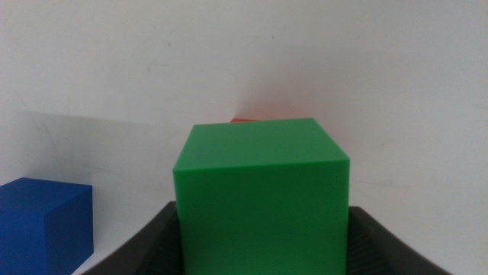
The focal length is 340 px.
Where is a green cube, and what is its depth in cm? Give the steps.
Location: (262, 190)
Edge pixels: (176, 196), (348, 196)
Size in the image = 348 - 176 = 172 px
True size ≈ 5.1 cm
Depth = focal length * true size / size in the image = 340 * 5.1 / 172 = 10.1 cm
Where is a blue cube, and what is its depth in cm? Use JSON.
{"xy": [46, 221], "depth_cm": 18.3}
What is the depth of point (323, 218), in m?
0.103
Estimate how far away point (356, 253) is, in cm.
10.1
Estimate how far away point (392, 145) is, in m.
0.209
